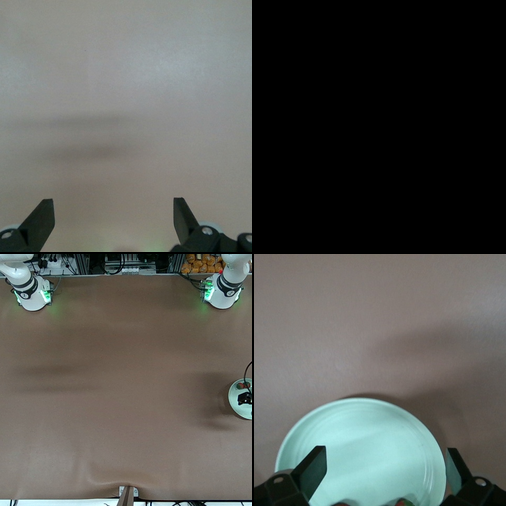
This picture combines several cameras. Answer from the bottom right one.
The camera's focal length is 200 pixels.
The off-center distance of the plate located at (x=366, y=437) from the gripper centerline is 3 cm to the left.
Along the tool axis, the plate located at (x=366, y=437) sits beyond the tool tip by 9 cm.
